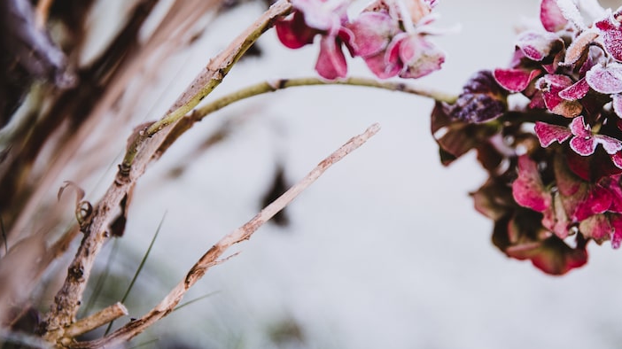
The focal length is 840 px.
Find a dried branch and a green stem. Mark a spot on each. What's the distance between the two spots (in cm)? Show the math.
Dried branch: at (151, 145), depth ≈ 36.8 cm
Green stem: at (317, 82), depth ≈ 36.5 cm
Difference in the image plane ≈ 7.8 cm
Depth difference = 36.8 - 36.5 = 0.3 cm
Distance = √(difference in the image plane² + depth difference²) = √(7.8² + 0.3²) = 7.8 cm
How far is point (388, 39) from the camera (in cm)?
35.2
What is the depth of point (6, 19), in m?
0.41
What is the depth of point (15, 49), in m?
0.41
